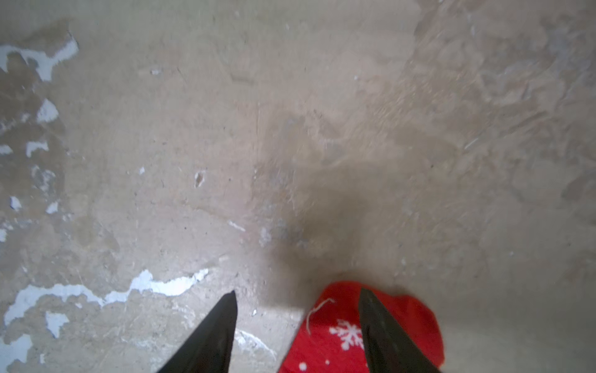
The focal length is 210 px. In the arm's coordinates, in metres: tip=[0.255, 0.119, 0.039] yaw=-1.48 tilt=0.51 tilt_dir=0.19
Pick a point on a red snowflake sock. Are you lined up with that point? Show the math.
Red snowflake sock: pixel (327, 347)
Spot straight below the gripper: (300, 278)
Error right in the image ≈ 0.017 m
Error up in the image ≈ -0.038 m
Image right, in the arm's axes = (cos(yaw), sin(yaw)) = (cos(-1.48), sin(-1.48)) = (0.091, -0.996)
Image up, in the arm's axes = (-sin(yaw), cos(yaw)) = (0.996, 0.091)
Move = error right · image right + error up · image up = 0.017 · (0.091, -0.996) + (-0.038) · (0.996, 0.091) = (-0.036, -0.020) m
New position = tip + move = (0.255, 0.119) + (-0.036, -0.020) = (0.219, 0.099) m
Distance to move = √((-0.036)² + (-0.020)²) = 0.041 m
Lined up (within 0.02 m)? 0.041 ≥ 0.02, so no
